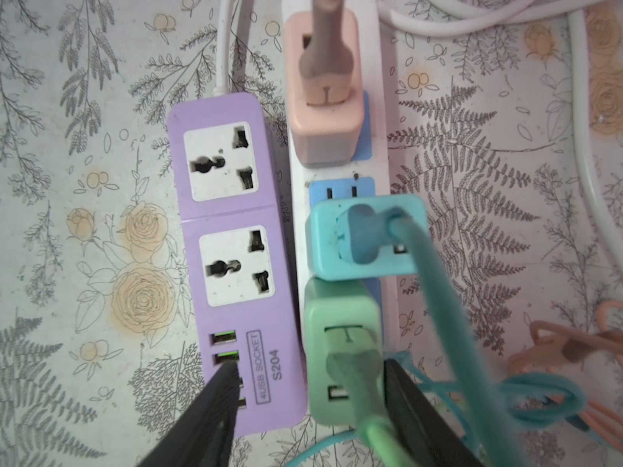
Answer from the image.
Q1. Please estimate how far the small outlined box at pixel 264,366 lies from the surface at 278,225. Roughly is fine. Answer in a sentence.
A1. I get 3 in.

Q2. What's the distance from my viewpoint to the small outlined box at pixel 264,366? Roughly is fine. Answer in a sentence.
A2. Its depth is about 5 in.

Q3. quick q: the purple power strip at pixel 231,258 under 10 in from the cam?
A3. yes

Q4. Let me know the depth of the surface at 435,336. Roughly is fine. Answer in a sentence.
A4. The camera is 7 in from the surface at 435,336.

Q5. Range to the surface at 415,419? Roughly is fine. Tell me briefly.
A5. Roughly 3 in.

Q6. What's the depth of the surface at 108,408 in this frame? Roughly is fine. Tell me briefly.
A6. Estimated at 6 in.

